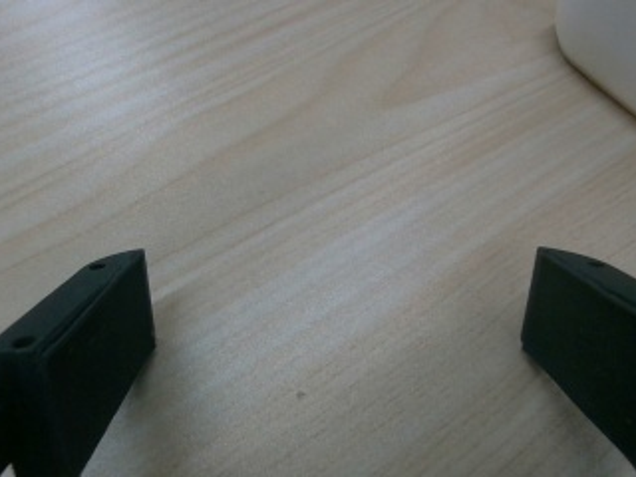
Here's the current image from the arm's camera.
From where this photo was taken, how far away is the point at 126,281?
77 millimeters

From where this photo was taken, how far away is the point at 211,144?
127 millimeters

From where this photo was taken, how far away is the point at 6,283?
104 millimeters

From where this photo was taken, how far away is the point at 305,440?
91 millimeters

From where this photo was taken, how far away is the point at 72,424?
60 millimeters

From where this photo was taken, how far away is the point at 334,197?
120 millimeters

